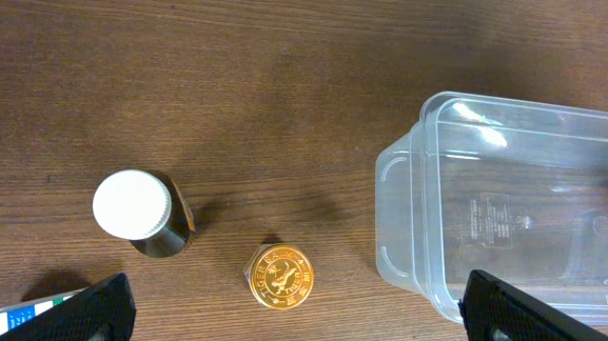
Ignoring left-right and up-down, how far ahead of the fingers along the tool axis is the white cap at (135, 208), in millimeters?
54
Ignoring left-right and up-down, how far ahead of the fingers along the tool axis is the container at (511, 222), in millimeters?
188
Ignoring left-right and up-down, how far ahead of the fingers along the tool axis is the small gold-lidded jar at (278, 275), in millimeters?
89
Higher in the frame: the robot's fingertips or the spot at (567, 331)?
the robot's fingertips
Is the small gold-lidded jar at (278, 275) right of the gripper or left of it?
left
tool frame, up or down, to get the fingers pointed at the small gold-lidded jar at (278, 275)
down
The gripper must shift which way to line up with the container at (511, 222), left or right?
right
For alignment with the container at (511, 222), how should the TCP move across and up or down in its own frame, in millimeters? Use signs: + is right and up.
(193, -108)
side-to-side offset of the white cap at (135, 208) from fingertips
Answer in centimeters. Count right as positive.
-7
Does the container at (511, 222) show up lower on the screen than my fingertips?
no
